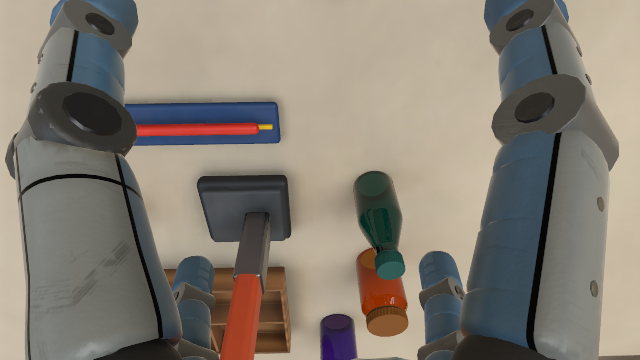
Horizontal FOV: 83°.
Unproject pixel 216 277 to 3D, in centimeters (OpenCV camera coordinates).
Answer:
(-18.3, 17.2, 64.5)

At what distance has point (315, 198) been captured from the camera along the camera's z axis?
0.566 m

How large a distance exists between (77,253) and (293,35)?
16.01 inches

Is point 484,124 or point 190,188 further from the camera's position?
point 190,188

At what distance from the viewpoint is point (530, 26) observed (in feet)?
0.242

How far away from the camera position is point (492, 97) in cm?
46.7

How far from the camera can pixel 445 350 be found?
0.110m

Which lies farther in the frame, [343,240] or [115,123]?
[343,240]

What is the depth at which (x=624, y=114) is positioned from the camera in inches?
19.13

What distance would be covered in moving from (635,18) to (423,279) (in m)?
0.464

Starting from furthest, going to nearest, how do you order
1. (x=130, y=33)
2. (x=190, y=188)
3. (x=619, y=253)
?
1. (x=619, y=253)
2. (x=190, y=188)
3. (x=130, y=33)

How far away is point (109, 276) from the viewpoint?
0.150ft

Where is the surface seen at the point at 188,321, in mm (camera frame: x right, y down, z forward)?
(-44, 48, 123)

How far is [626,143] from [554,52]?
59.5 centimetres

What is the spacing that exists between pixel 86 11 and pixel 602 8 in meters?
0.511

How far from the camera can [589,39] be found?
1.391 ft

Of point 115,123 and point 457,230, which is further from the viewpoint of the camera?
point 457,230

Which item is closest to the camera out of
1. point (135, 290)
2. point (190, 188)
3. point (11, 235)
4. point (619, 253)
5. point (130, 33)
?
point (135, 290)

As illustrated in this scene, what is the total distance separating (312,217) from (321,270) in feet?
0.448

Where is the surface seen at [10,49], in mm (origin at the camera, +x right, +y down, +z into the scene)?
(-354, -149, 417)

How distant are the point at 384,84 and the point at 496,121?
405 mm

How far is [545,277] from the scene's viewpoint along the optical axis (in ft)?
0.148

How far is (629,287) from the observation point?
0.728 m
